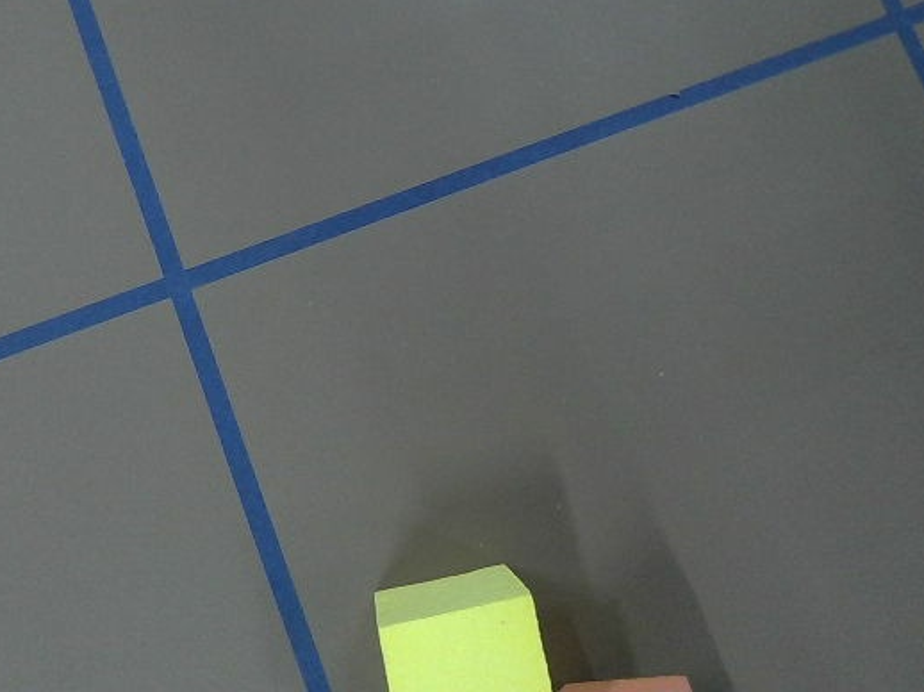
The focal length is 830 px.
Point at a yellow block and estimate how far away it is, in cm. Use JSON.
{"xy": [457, 634], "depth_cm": 29.3}
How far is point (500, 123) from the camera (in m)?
0.383
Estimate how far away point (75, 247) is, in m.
0.360
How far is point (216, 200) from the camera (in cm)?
36.8
